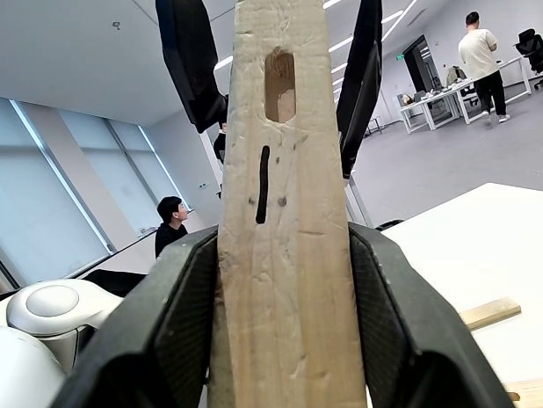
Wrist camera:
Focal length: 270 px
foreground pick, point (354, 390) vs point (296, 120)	Point (354, 390).
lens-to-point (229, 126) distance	9.5 cm.
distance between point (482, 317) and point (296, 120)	42.3 cm.
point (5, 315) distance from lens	23.9 cm.
